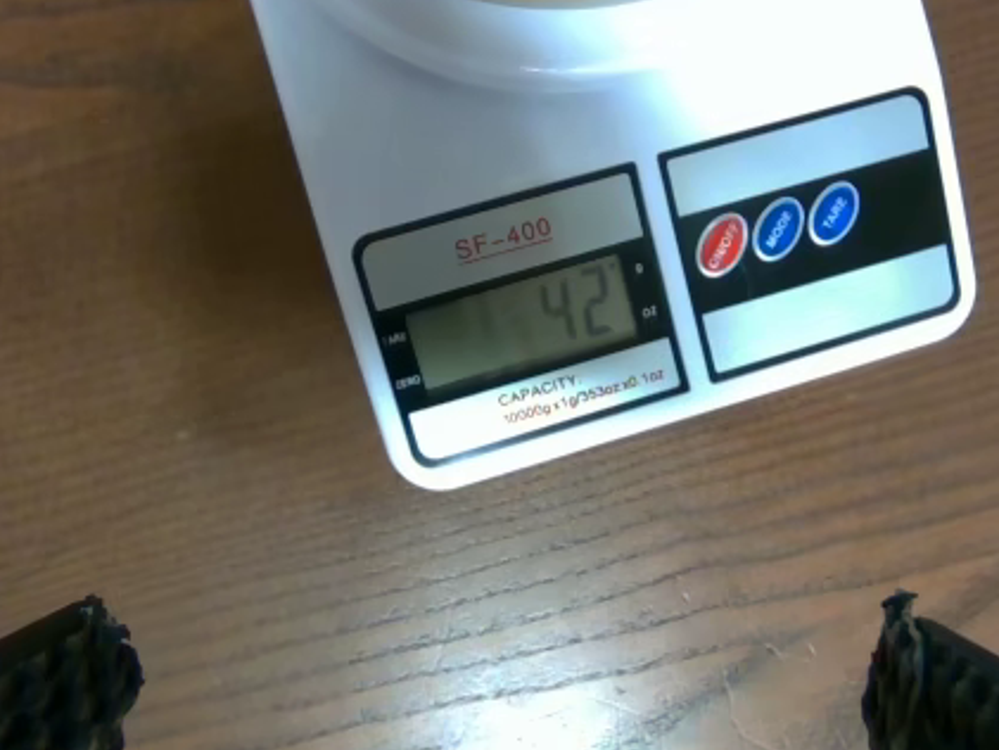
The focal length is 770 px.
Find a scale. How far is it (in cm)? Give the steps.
Position in the image: (634, 186)
Edges: (320, 232), (933, 57)
Size in the image = √((933 − 320)² + (232 − 57)²) = 637 px
Physical size ≈ 14.7 cm
Distance from the camera = focal length × physical size / size in the image = 770 × 14.7 / 637 = 17.8 cm
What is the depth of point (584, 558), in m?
0.197
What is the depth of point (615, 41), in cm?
16.8
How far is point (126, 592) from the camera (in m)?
0.187
